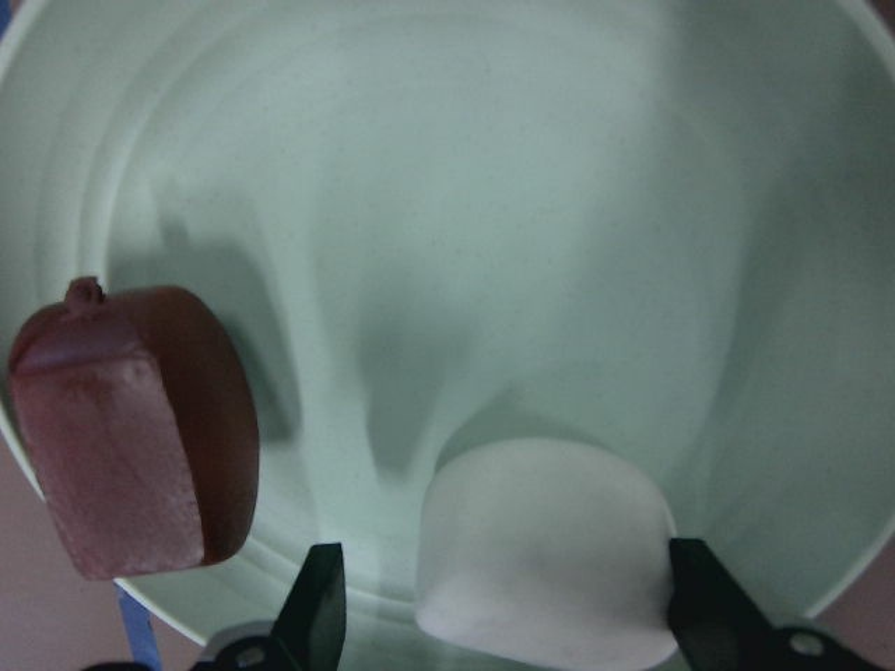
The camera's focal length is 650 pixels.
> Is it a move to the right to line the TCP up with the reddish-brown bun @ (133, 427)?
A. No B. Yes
A. No
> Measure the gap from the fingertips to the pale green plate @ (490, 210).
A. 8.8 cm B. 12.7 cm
A. 8.8 cm
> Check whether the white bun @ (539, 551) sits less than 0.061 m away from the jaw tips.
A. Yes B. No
A. Yes
